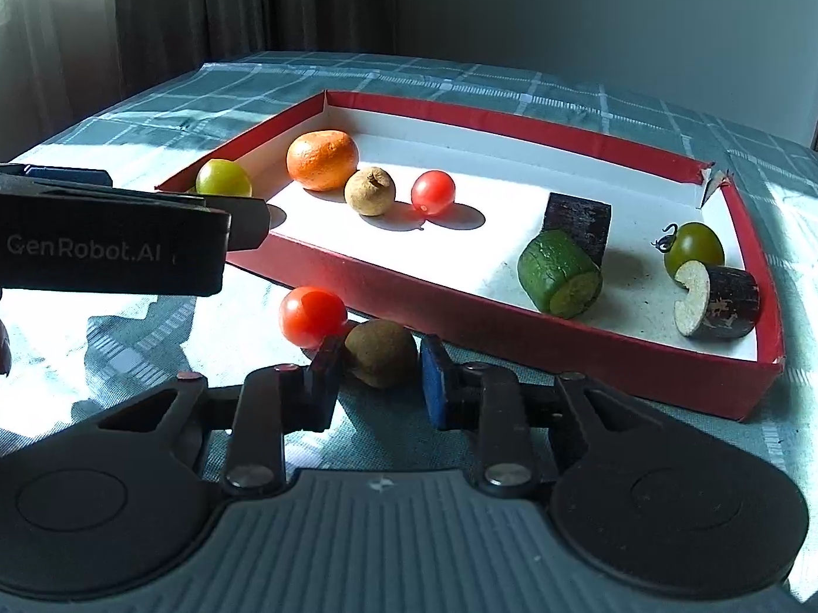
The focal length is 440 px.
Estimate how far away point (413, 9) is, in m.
1.19
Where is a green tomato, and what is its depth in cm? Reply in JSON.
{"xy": [693, 241], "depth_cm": 17.8}
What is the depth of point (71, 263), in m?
0.07
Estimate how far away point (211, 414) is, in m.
0.08
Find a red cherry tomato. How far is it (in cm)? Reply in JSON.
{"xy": [314, 315], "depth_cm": 16.5}
